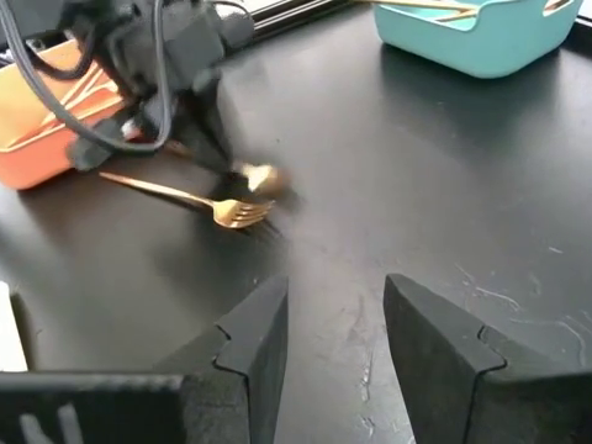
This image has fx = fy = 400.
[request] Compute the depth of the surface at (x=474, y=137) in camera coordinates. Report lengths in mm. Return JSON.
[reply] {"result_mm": 341}
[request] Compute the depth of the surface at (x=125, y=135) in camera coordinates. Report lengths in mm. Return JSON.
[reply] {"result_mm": 293}
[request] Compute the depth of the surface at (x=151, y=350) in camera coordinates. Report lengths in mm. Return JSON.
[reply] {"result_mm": 263}
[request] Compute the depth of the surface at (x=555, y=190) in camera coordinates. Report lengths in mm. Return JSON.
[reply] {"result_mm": 286}
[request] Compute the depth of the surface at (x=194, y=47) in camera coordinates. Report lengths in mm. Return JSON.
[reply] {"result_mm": 263}
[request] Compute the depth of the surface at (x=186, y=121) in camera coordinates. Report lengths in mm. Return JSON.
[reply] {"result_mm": 324}
